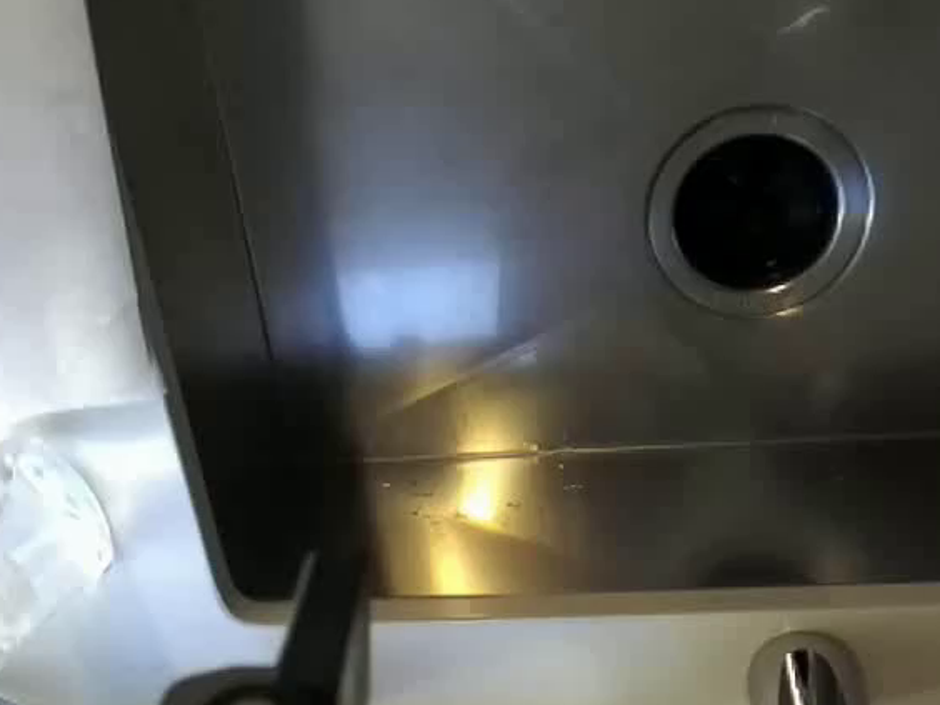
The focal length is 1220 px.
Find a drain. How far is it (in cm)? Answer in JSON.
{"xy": [764, 185], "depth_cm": 65.5}
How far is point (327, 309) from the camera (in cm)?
71.8
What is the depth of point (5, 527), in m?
0.530
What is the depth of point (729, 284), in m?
0.683
